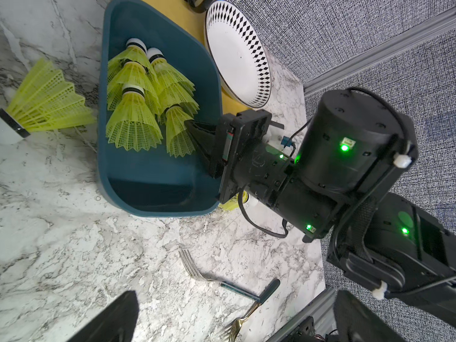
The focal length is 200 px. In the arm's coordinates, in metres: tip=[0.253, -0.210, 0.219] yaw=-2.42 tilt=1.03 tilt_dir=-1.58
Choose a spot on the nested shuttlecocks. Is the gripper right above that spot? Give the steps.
Nested shuttlecocks: at (134, 125)
Going straight down, the gripper lands at: (96, 261)
Gap right in the picture ~ 0.006 m
Gap up in the picture ~ 0.141 m
Picture right, in the arm's axes = (cos(yaw), sin(yaw)) = (cos(-2.42), sin(-2.42)) = (-0.751, -0.661)
Picture up, in the arm's axes = (-sin(yaw), cos(yaw)) = (0.661, -0.751)
Move = gap right * picture right + gap up * picture up = 0.006 * (-0.751, -0.661) + 0.141 * (0.661, -0.751) = (0.089, -0.110) m
Target = tip + move = (0.253, -0.210) + (0.089, -0.110) = (0.342, -0.320) m
Distance to move = sqrt(0.089**2 + (-0.110)**2) = 0.141 m
Lined up (within 0.02 m)? 0.141 >= 0.02, so no
